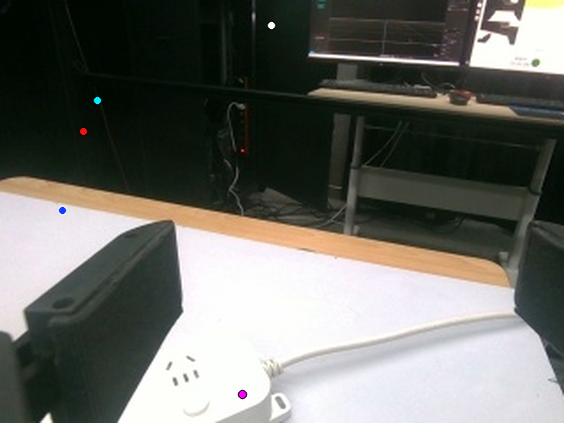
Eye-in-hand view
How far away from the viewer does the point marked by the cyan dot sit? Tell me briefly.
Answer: Close to 1.52 m.
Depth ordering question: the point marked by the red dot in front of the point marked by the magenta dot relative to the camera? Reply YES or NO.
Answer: NO
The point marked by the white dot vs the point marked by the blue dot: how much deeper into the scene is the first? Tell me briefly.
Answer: By about 1.50 m.
